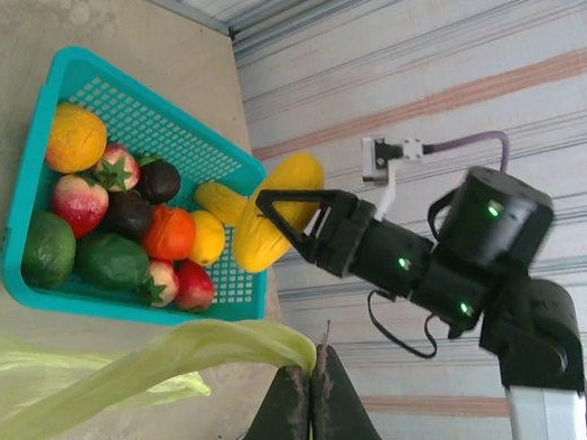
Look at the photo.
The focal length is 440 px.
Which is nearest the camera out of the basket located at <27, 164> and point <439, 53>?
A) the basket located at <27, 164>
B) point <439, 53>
A
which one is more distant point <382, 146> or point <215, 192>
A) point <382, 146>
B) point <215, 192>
B
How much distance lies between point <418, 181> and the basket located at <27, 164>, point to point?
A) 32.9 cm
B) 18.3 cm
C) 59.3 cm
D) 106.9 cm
C
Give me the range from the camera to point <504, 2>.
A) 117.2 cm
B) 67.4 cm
B
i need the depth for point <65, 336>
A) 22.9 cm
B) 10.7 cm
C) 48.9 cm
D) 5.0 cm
C
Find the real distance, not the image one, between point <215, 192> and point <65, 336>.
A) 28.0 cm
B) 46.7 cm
A
